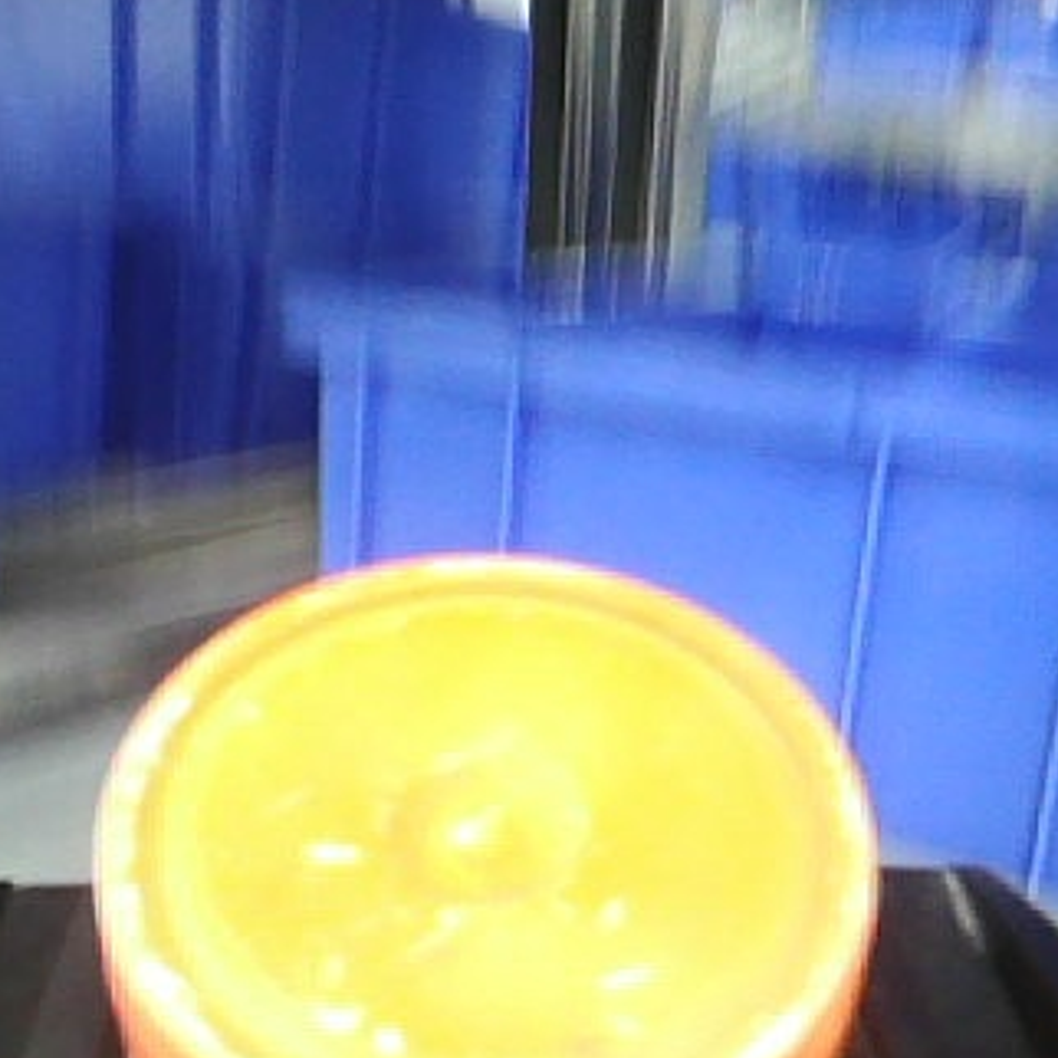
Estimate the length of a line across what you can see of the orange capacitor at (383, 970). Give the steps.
Actual span: about 4.2 cm
Endpoints: (103, 970), (865, 970)
Apparent span = 865 - 103 = 762 px
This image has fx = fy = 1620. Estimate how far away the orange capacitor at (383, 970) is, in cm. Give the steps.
Distance = focal length * actual span / apparent span = 1620 * 4.2 / 762 = 8.9 cm
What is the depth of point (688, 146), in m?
1.036
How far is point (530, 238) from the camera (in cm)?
106.7
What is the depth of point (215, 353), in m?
0.972
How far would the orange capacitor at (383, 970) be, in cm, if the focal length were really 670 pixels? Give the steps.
Distance = focal length * actual span / apparent span = 670 * 4.2 / 762 = 3.7 cm
